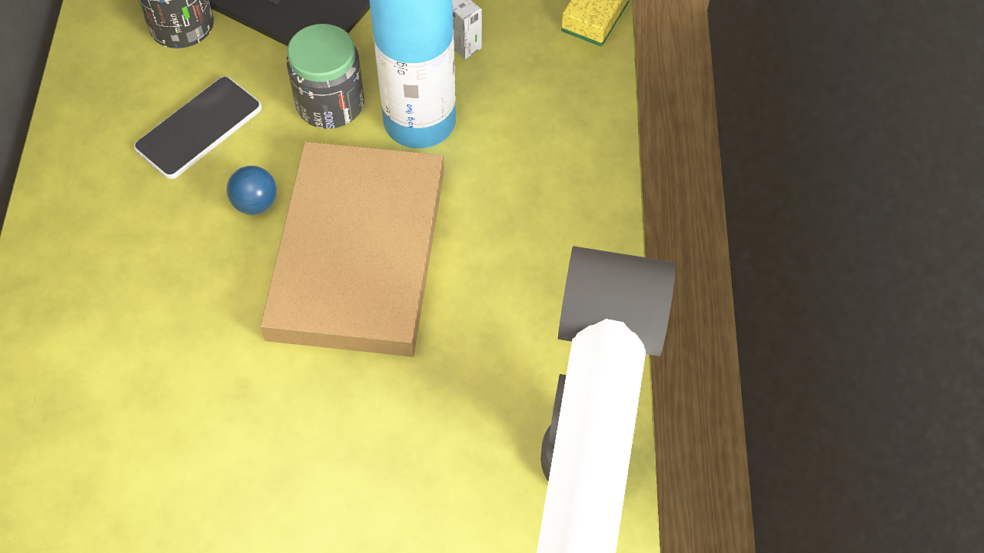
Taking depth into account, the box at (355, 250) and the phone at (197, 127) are 0.3 m apart.
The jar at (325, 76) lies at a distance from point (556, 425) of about 0.5 m.
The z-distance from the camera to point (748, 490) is 2.0 m.
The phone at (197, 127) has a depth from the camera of 1.4 m.
